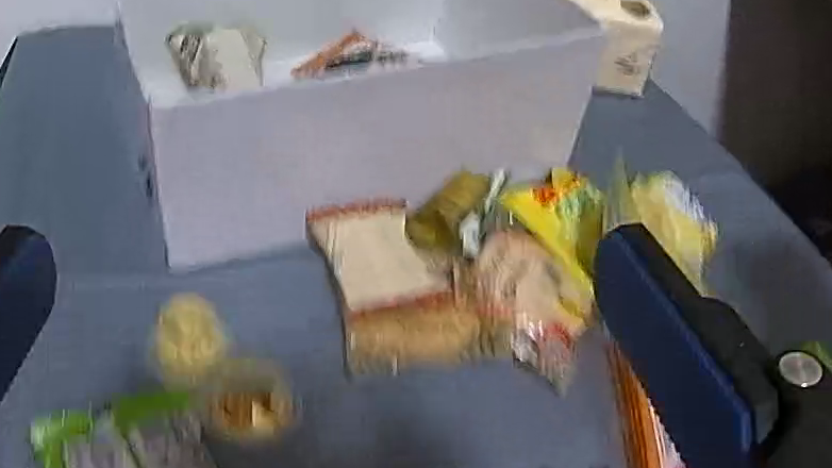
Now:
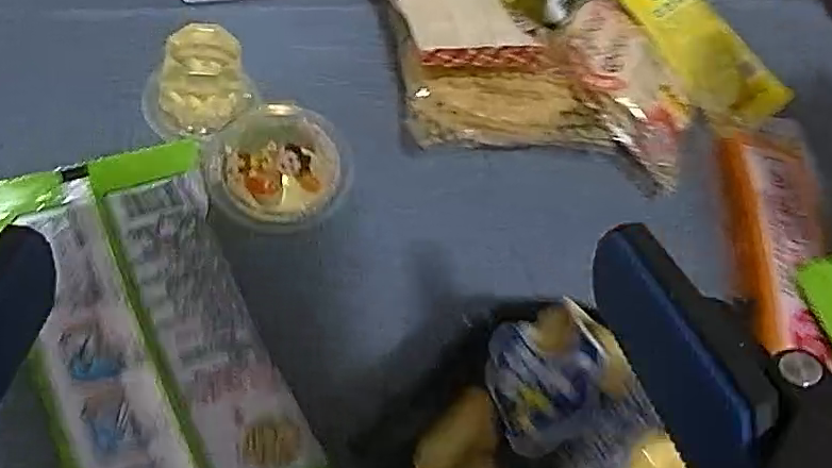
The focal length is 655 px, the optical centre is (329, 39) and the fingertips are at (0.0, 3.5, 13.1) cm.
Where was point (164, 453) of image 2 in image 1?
out of view
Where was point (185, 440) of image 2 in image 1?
out of view
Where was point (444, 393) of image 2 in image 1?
out of view
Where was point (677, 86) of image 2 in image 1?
[576, 294]
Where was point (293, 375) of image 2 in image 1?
out of view
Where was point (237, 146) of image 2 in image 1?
[218, 387]
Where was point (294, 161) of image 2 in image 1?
[260, 396]
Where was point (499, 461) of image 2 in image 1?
out of view
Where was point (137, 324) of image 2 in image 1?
out of view
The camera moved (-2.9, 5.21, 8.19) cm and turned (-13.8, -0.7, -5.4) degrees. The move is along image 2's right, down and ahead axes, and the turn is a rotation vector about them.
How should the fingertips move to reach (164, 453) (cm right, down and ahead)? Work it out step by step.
Match in image 1: out of view, so can't triangulate
Estimated depth ≈ 14.2 cm
Right of the camera ≈ -4.3 cm
Down from the camera ≈ 10.8 cm
Offset = (right, down, depth) - fingertips = (-4.3, 10.8, 14.2) - (0.0, 3.5, 13.1) = (-4.3, 7.3, 1.1) cm
Between the fingers? no
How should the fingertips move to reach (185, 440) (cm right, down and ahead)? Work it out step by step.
Match in image 1: out of view, so can't triangulate
Estimated depth ≈ 14.6 cm
Right of the camera ≈ -3.8 cm
Down from the camera ≈ 10.5 cm
Offset = (right, down, depth) - fingertips = (-3.8, 10.5, 14.6) - (0.0, 3.5, 13.1) = (-3.8, 7.0, 1.5) cm
Between the fingers? no
